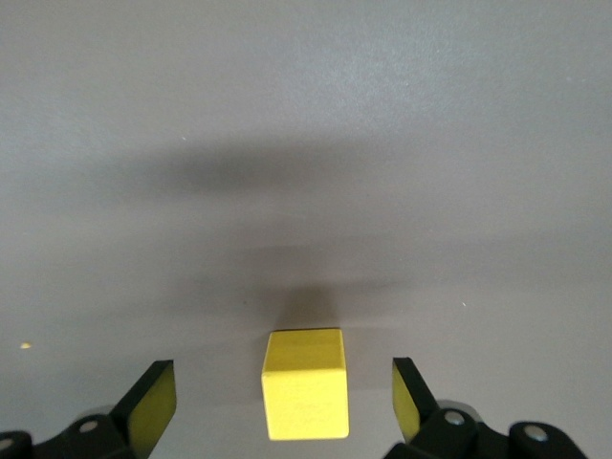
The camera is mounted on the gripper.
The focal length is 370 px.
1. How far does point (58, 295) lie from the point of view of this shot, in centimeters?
25.8 centimeters
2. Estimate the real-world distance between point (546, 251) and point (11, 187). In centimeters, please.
35.0 centimeters
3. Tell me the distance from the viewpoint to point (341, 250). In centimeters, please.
24.4 centimeters
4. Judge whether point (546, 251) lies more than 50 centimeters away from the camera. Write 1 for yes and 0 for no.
0
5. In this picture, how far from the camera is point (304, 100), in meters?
0.218 meters
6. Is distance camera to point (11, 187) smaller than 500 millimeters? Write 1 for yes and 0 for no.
1
